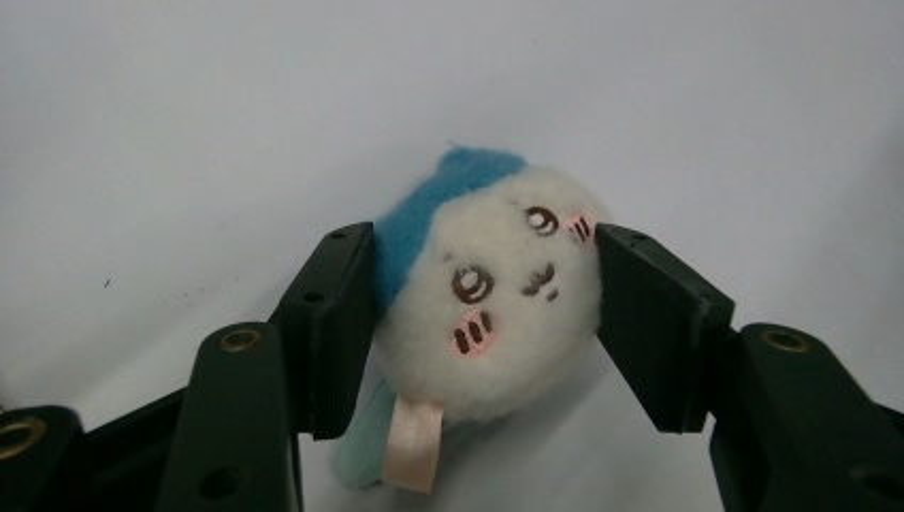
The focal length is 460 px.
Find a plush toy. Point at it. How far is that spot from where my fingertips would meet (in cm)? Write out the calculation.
Where the fingertips would meet: pixel (491, 287), depth ≈ 11.4 cm
Plush toy: pixel (487, 286), depth ≈ 8.9 cm
Forward = object depth − fingertip depth = 8.9 − 11.4 = -2.5 cm
Right of the fingertips ≈ -0.3 cm
Down from the fingertips ≈ -0.2 cm
Straight-line distance = √(forward² + right² + down²) = √((-2.5)² + (-0.3)² + (-0.2)²) = 2.5 cm
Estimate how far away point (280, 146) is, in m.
0.14
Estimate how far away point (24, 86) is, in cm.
13.8
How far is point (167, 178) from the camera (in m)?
0.13
